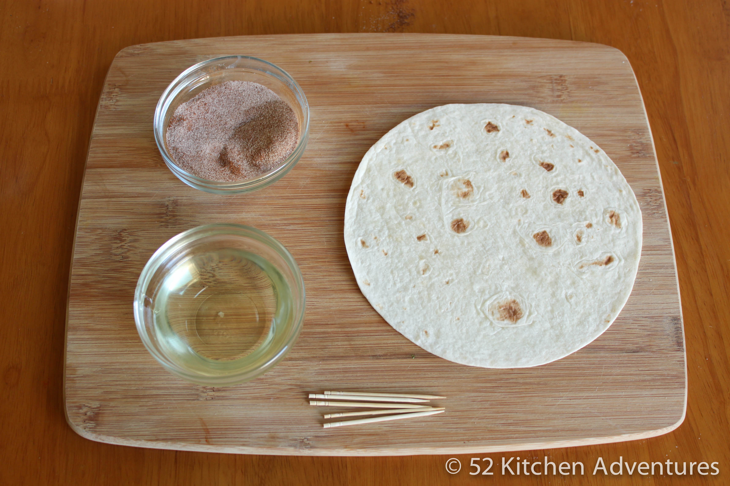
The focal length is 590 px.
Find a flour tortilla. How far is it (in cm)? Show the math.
Pixel: (493, 235)
Edge pixels: (349, 194), (633, 274)
Span in pixels = √((633 − 349)² + (274 − 194)²) = 295 px
Actual span ≈ 16.7 cm
Distance = focal length × actual span / span in pixels = 590 × 16.7 / 295 = 33.4 cm
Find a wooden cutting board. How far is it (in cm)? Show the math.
Pixel: (336, 305)
Edge pixels: (74, 257), (674, 261)
Span in pixels = √((674 − 74)² + (261 − 257)²) = 600 px
Actual span ≈ 33.9 cm
Distance = focal length × actual span / span in pixels = 590 × 33.9 / 600 = 33.3 cm
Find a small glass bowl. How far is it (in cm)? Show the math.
Pixel: (219, 304)
Edge pixels: (136, 328), (303, 281)
Span in pixels = √((303 − 136)² + (328 − 281)²) = 173 px
Actual span ≈ 9.6 cm
Distance = focal length × actual span / span in pixels = 590 × 9.6 / 173 = 32.7 cm
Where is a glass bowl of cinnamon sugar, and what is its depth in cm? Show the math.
Pixel: (231, 124)
Edge pixels: (155, 137), (309, 112)
Span in pixels = √((309 − 155)² + (137 − 112)²) = 156 px
Actual span ≈ 9.0 cm
Distance = focal length × actual span / span in pixels = 590 × 9.0 / 156 = 34.0 cm
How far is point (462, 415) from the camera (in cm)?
31.4
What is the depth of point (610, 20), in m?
0.42
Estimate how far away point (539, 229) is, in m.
0.33
